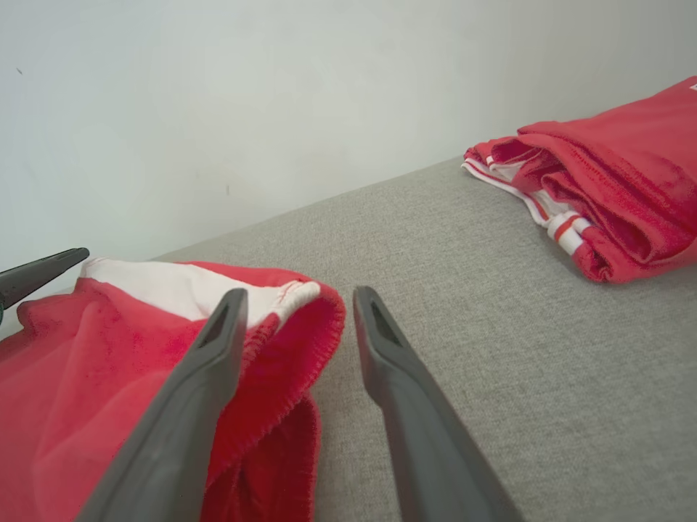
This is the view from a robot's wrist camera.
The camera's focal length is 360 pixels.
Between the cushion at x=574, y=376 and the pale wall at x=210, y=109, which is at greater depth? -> the pale wall
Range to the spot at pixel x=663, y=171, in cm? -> 18 cm
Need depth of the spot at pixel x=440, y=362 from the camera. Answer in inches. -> 6 in
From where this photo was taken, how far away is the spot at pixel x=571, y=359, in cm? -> 15 cm
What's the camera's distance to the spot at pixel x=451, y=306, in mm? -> 188 mm
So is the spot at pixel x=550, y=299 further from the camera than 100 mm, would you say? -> yes
